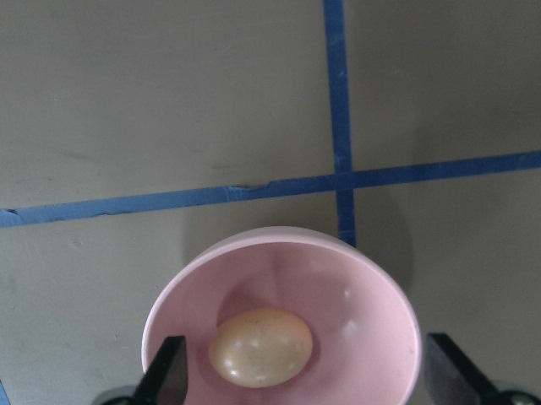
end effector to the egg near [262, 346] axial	49 mm
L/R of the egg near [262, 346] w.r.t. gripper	left
